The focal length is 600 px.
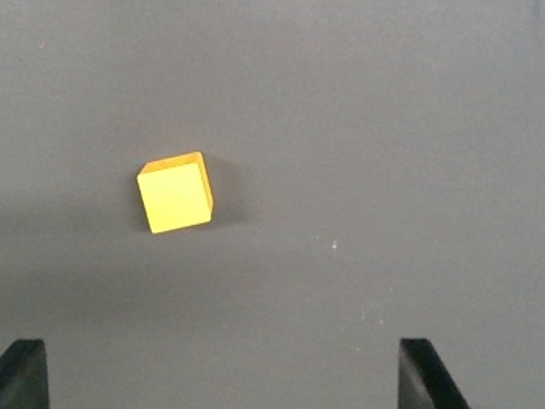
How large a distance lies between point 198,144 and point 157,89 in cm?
6.0

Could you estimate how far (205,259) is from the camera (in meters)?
0.55

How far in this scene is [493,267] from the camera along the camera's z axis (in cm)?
56.9

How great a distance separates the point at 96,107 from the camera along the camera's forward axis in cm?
50.3

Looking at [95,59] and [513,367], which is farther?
[513,367]

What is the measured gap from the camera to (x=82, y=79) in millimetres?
496

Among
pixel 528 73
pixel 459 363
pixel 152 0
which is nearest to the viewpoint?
pixel 152 0

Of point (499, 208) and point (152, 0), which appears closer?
point (152, 0)

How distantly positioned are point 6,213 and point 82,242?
71mm

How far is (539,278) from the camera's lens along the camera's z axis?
57.5 cm

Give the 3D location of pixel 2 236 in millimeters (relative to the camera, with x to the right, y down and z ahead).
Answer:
(-240, 28, 527)

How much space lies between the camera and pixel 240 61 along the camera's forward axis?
1.647 ft

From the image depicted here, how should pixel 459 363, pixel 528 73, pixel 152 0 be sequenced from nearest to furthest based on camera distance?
pixel 152 0 < pixel 528 73 < pixel 459 363

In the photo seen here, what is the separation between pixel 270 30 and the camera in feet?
1.63

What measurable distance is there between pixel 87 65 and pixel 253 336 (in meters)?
0.29

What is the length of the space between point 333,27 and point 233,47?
3.44 inches

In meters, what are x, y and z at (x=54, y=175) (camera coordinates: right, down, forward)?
(-0.190, -0.025, 0.516)

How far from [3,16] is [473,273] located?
0.47m

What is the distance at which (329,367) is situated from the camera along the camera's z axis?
58.3 centimetres

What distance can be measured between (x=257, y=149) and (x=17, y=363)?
397mm

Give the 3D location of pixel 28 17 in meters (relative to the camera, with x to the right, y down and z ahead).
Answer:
(-0.204, -0.156, 0.480)

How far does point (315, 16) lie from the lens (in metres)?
0.50

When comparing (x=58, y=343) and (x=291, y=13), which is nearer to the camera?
(x=291, y=13)
